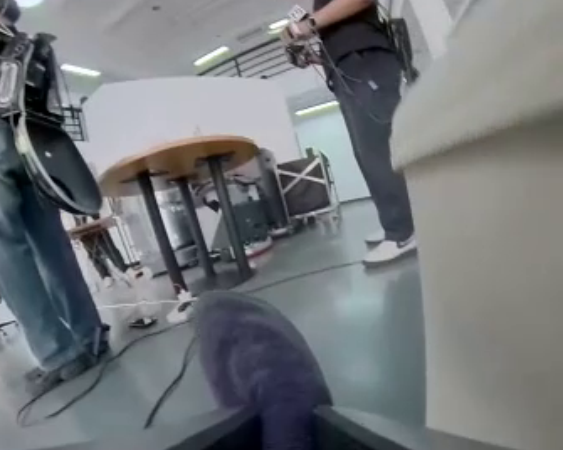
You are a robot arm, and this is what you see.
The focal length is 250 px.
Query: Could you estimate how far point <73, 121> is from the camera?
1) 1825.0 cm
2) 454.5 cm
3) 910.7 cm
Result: 2
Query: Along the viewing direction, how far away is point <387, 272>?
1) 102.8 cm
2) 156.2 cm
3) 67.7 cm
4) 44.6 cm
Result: 1
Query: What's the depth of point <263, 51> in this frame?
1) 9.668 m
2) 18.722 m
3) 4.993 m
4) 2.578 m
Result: 3
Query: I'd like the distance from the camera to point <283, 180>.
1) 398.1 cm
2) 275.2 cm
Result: 2
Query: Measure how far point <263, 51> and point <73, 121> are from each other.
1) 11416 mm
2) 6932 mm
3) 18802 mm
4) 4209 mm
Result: 4
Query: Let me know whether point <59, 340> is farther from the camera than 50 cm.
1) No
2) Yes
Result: 2
